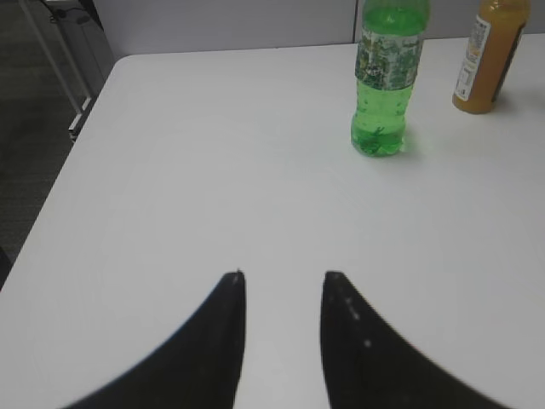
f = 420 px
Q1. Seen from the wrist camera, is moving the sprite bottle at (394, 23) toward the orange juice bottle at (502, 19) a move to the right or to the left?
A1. right

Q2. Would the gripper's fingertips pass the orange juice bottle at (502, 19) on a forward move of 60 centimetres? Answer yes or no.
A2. yes

